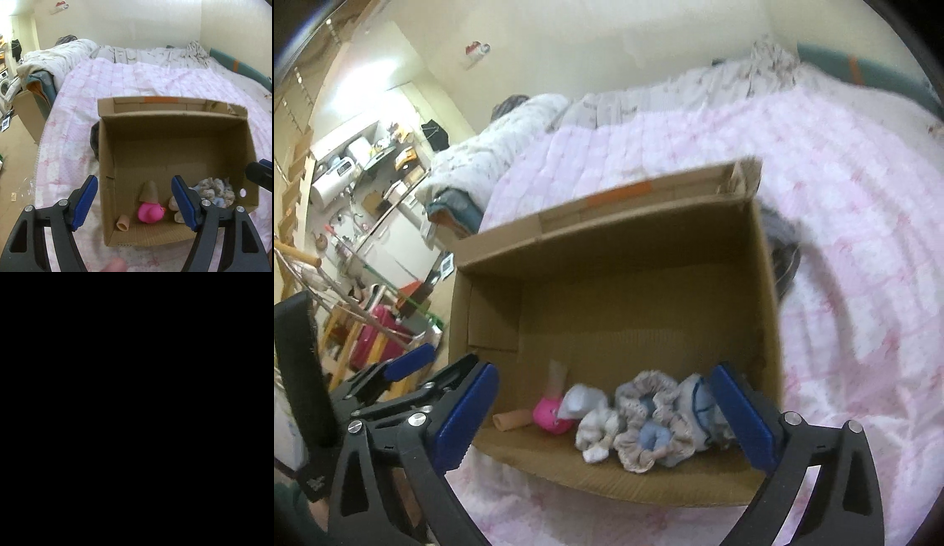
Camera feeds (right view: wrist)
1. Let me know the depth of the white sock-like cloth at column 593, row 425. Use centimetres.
Around 18.6 cm
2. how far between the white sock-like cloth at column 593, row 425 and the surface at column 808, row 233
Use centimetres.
Around 30.6 cm
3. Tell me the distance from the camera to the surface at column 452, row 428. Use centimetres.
Around 6.3 cm
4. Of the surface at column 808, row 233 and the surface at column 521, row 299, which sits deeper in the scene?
The surface at column 521, row 299
